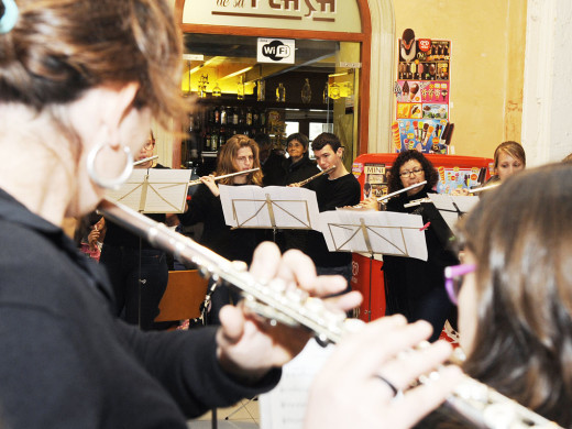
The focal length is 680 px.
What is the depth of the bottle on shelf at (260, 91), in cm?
882.0
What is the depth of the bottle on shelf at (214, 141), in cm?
844.5
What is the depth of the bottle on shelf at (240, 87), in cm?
874.2
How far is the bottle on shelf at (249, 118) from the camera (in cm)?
880.5
